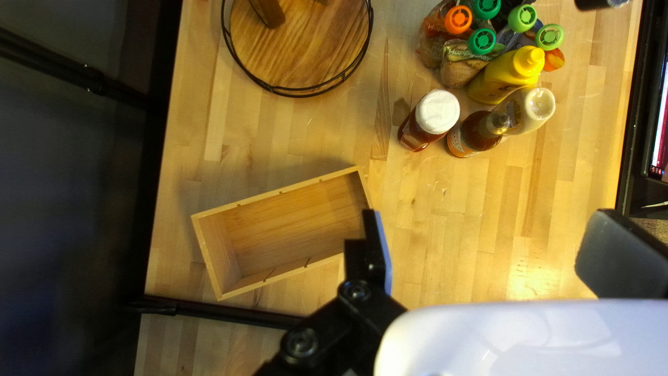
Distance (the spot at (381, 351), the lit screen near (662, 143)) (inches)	29.0
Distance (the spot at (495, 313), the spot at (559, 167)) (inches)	24.9
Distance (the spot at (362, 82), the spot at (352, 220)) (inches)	9.2
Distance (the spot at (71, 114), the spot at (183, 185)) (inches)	8.8
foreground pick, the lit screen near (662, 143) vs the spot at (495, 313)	spot at (495, 313)
